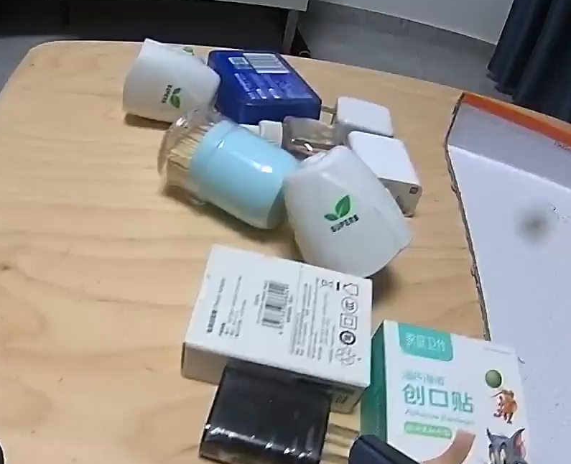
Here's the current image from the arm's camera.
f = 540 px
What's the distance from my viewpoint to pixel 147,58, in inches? 12.4 in
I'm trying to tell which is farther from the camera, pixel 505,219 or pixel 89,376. Pixel 505,219
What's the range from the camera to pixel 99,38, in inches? 49.9 in
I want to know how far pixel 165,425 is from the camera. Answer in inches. 7.7 in
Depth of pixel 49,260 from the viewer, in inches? 9.7 in
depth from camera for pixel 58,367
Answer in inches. 8.1 in
